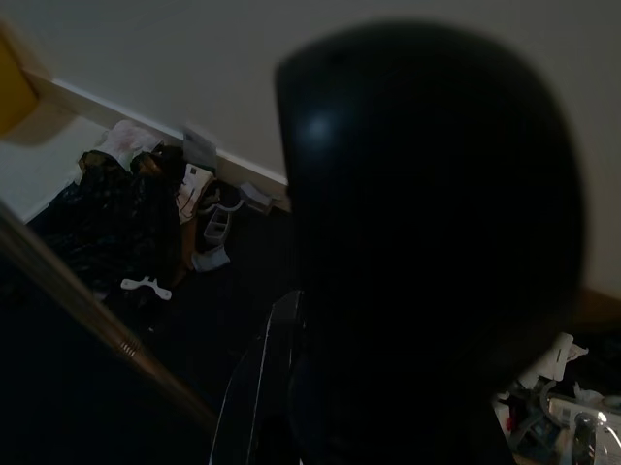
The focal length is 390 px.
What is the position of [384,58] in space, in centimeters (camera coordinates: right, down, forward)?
(1.7, -3.6, 8.5)

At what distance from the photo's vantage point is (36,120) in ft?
3.263

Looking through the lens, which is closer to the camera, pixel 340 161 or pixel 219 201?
pixel 340 161

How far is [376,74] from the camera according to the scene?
0.267 feet

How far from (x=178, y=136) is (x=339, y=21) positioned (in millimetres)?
483

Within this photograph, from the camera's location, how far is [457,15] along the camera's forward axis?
0.407m

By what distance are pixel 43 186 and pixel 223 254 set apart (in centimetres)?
45.8

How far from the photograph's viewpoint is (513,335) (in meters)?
0.076

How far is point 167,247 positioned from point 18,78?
64.2cm

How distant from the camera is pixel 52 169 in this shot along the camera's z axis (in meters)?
0.901

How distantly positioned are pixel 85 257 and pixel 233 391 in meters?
0.760

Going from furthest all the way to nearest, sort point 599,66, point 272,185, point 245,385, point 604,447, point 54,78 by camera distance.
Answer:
point 54,78
point 272,185
point 604,447
point 599,66
point 245,385

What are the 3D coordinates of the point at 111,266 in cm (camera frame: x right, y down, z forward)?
(-35.4, 7.2, 71.6)

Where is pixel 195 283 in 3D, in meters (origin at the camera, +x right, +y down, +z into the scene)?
(-0.208, 0.105, 0.738)

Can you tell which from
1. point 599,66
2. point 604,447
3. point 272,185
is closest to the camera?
point 599,66

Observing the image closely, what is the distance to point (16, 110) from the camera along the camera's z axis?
0.978 metres

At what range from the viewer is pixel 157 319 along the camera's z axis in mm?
698

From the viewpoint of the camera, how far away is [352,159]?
76mm

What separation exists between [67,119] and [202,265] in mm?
580

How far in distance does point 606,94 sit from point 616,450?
0.442 metres

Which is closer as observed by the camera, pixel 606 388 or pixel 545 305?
pixel 545 305

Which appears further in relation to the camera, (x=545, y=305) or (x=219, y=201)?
(x=219, y=201)

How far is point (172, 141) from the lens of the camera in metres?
0.853
